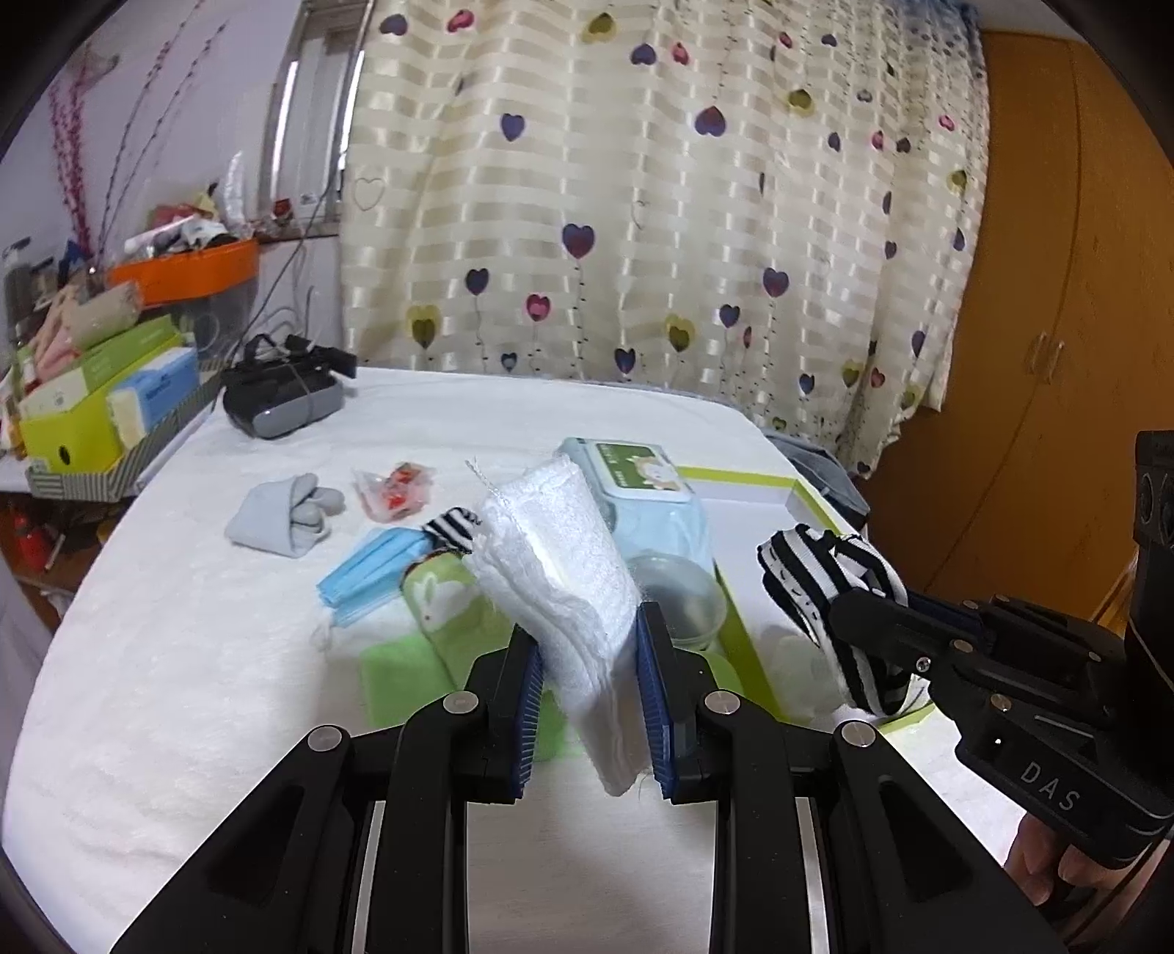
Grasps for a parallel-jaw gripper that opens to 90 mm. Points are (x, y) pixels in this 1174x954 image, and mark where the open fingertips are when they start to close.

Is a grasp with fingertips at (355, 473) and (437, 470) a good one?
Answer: No

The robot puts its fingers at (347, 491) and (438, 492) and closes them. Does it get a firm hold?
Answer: Yes

